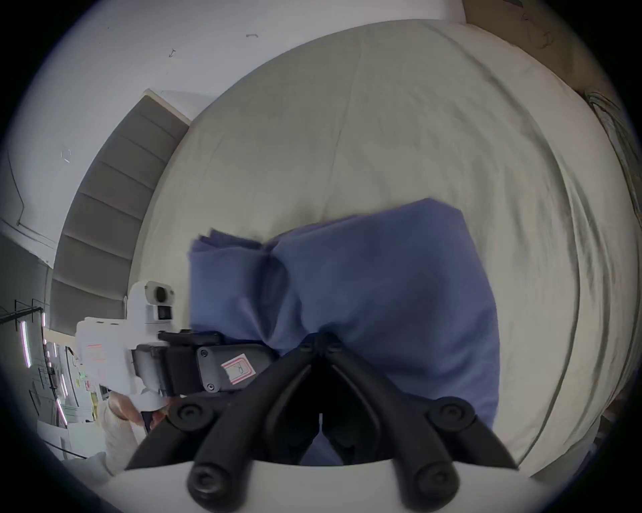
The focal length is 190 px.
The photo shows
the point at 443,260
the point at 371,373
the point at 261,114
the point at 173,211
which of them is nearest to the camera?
the point at 371,373

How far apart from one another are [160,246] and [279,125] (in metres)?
0.342

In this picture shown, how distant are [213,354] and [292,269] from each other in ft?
0.271

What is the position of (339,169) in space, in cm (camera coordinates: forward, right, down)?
(15.6, 1.6, -7.7)

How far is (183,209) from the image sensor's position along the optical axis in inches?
11.56

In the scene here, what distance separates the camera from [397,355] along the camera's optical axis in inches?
3.68

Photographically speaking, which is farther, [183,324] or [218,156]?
[218,156]

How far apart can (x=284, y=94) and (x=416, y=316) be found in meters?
0.395

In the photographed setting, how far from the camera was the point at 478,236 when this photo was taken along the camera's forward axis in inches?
3.74

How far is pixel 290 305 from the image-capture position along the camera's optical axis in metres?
0.124

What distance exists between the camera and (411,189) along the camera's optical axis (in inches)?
4.85

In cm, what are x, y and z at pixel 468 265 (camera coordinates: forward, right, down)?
(9.2, 8.9, 0.5)

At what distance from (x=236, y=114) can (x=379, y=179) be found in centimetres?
42.1

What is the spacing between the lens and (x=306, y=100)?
0.730 ft

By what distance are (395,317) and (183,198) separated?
1.367ft

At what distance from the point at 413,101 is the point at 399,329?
0.726 feet

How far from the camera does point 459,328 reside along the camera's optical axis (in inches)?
3.30

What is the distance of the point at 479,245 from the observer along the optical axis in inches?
3.69

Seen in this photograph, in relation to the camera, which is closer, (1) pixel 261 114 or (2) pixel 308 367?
(2) pixel 308 367

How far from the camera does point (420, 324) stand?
9.4cm

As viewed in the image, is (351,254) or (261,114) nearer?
(351,254)

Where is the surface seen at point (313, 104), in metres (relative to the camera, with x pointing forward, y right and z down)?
(0.211, -0.011, -0.215)

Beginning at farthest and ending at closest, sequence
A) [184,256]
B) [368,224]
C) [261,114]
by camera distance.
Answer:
[261,114], [184,256], [368,224]
